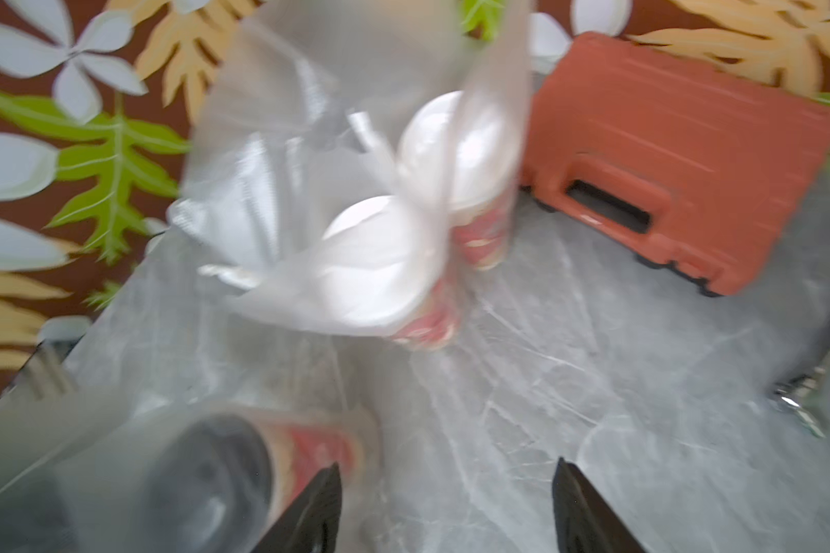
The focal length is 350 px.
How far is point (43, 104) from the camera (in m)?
0.421
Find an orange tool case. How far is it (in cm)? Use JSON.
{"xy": [678, 154], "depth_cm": 33.1}
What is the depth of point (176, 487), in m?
0.201
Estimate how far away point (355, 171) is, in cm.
23.4
